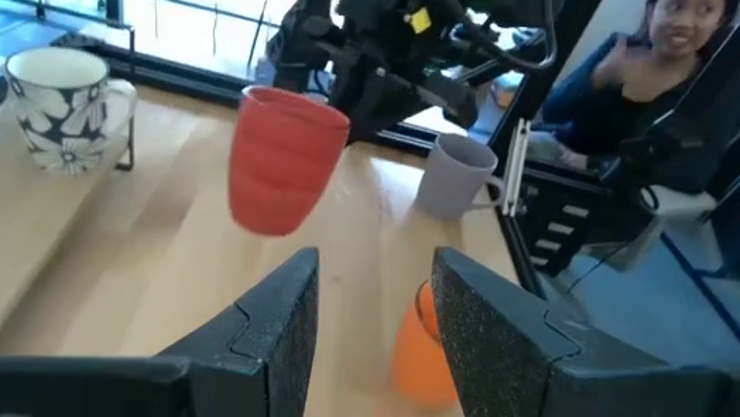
[request] If the gripper and the flowered mug seen at (x=65, y=89) were listed in the camera's left-to-right order, would the flowered mug seen at (x=65, y=89) come first?
[reply] Yes.
[request] Suppose each object is pasted where the other one was. Is the flowered mug seen at (x=65, y=89) now to the left or right of the red mug seen at (x=291, y=134)?
[reply] Right.
